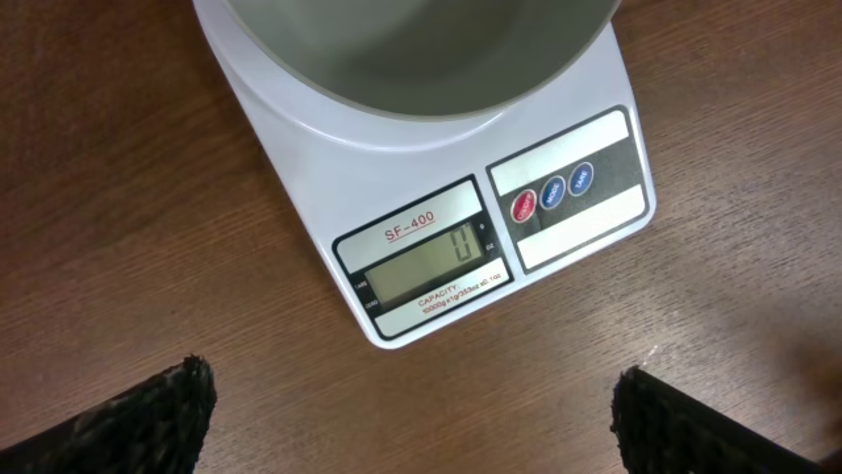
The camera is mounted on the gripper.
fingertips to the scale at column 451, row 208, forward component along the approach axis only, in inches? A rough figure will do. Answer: 4
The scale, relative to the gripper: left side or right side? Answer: right
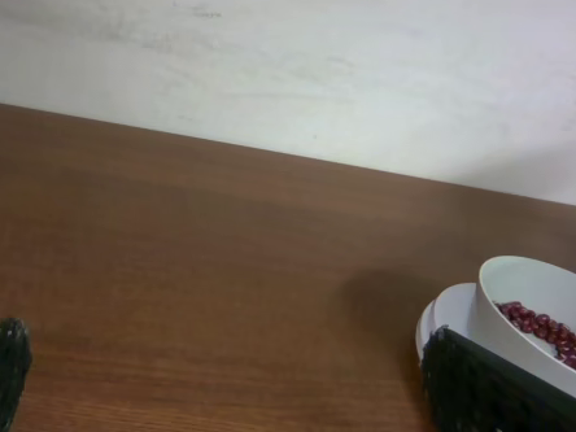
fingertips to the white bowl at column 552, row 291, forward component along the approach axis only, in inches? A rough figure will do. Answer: 8
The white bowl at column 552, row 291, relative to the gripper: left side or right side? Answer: right
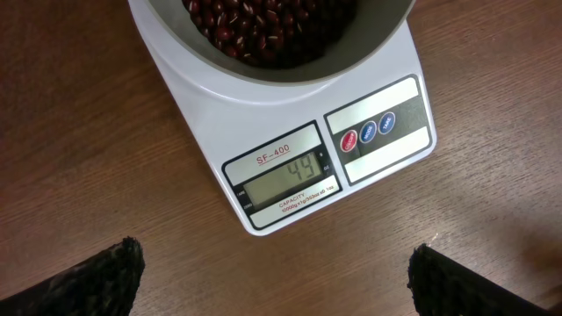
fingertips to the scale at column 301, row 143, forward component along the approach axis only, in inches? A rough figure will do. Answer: 4
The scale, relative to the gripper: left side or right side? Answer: right
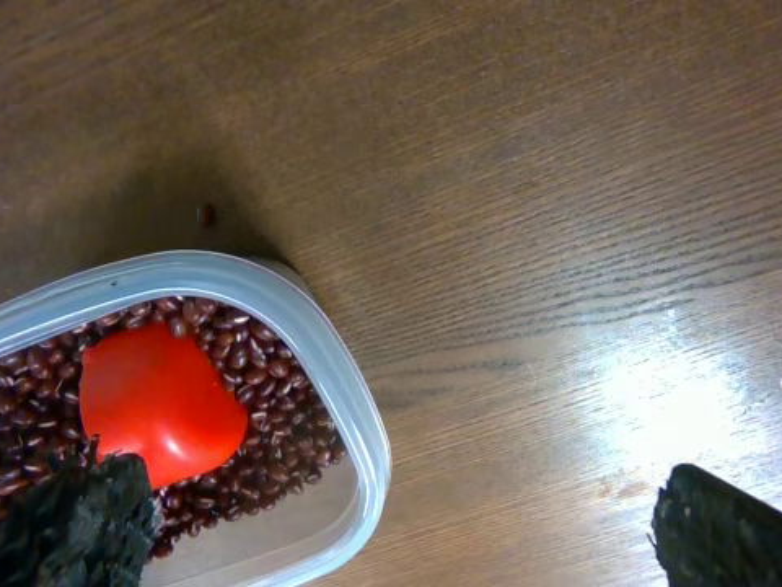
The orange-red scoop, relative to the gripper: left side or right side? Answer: left
